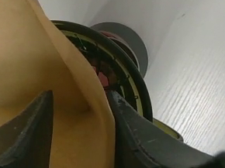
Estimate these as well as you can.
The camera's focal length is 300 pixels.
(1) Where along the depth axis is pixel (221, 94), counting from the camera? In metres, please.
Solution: 0.356 m, roughly.
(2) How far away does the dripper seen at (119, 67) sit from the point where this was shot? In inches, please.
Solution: Estimated at 6.4 in.
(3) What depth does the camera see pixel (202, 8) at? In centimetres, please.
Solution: 34.2 cm.
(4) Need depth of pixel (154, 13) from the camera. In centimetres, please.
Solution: Its depth is about 34.9 cm.
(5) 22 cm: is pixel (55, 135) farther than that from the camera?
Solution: No
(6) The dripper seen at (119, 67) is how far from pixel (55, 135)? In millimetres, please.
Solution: I get 48 mm.
